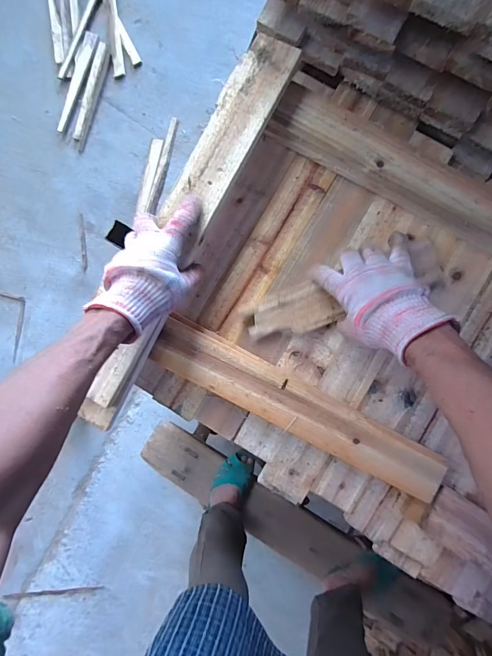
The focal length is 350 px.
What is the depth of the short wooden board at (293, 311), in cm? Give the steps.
Edge pixels: (247, 332), (334, 299)
Real span ≈ 12.3 cm
Span in the image = sqrt((334 - 247)^2 + (332 - 299)^2) = 93 px
Distance from the camera = focal length * real span / span in the image = 350 * 12.3 / 93 = 46.3 cm
